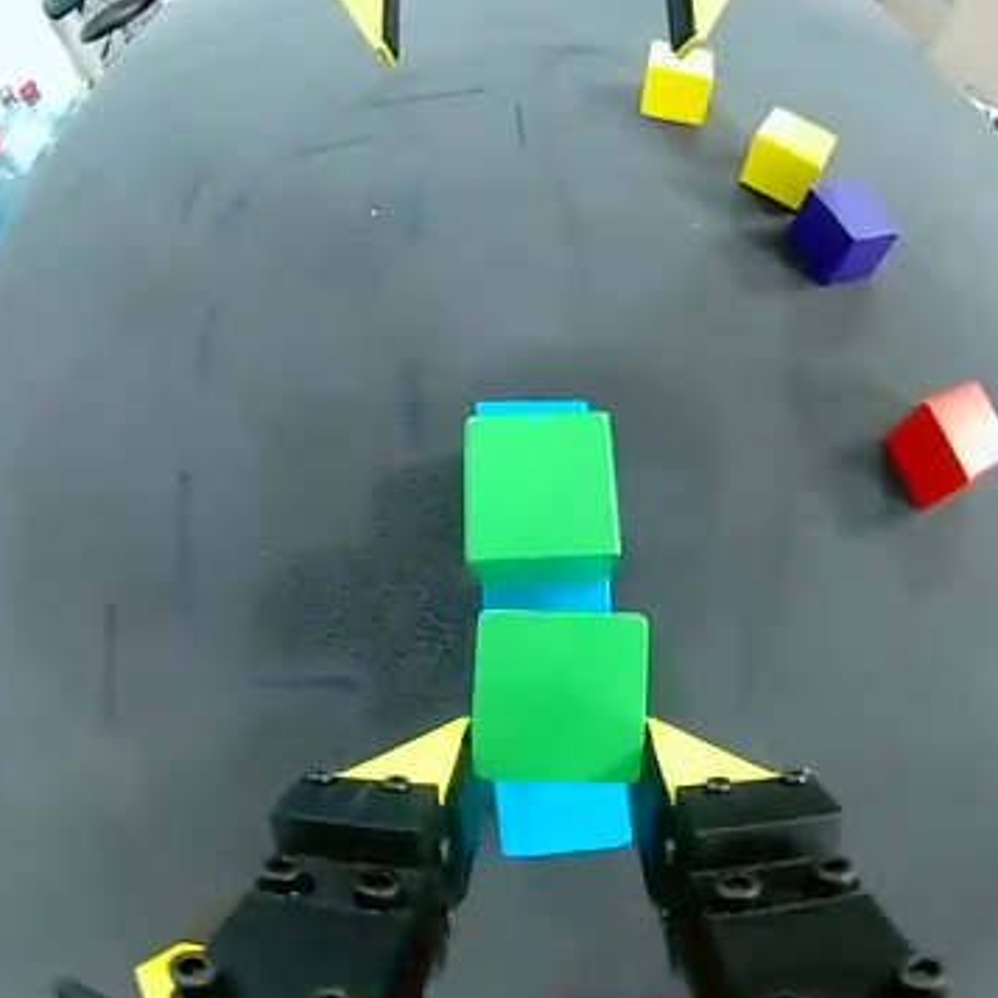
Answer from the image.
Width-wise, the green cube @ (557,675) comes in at 3.0 centimetres.
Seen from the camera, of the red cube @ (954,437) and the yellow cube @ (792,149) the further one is the yellow cube.
